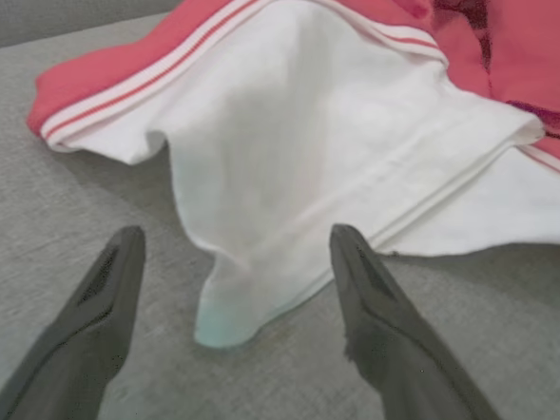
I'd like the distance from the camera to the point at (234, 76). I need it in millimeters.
about 121 millimeters
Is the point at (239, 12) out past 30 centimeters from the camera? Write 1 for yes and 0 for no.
0
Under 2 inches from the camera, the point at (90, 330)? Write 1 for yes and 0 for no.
0
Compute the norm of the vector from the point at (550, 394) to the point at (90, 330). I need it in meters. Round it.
about 0.12 meters
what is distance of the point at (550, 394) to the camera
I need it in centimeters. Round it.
about 12 centimeters
